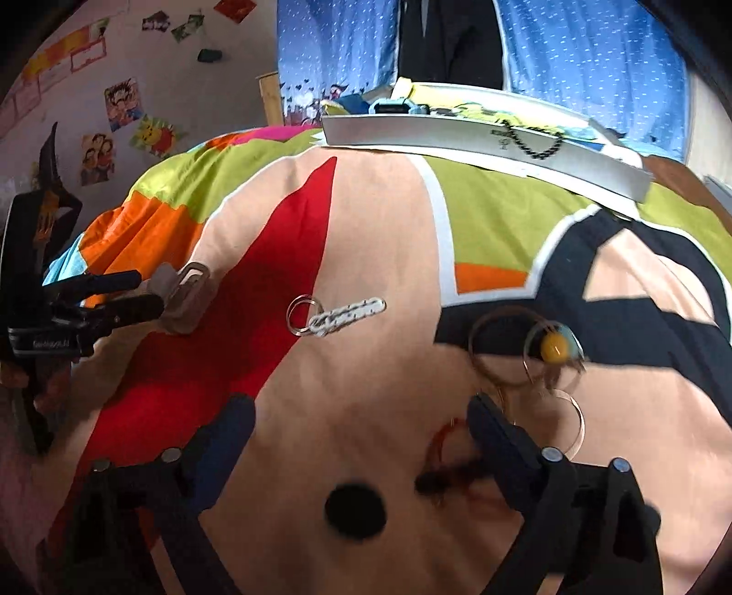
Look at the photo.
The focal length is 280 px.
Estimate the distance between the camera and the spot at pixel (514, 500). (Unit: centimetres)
6.3 centimeters

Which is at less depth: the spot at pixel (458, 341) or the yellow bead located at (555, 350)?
The yellow bead located at (555, 350)

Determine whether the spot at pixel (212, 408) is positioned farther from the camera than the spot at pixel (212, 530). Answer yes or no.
Yes

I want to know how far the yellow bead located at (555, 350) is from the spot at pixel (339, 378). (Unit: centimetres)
13.0 centimeters

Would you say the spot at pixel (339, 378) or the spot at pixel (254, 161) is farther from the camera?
The spot at pixel (254, 161)

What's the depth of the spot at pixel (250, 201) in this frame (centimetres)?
26.5 centimeters

